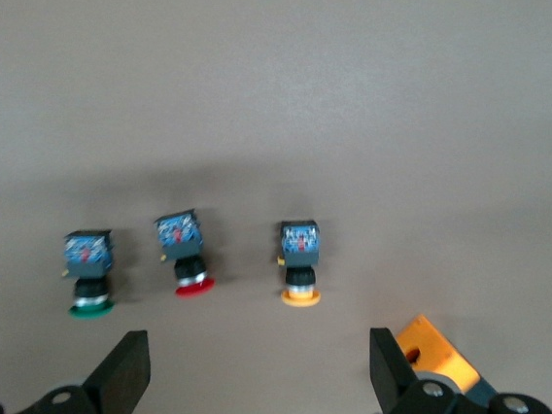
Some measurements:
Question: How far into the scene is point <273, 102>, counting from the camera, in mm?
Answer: It's about 351 millimetres away.

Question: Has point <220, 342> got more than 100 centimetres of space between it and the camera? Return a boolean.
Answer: False

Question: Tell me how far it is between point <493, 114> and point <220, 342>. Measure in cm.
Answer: I get 36.0 centimetres.

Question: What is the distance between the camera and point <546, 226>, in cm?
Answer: About 38.7 centimetres.

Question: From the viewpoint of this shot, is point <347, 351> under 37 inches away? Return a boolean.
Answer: True

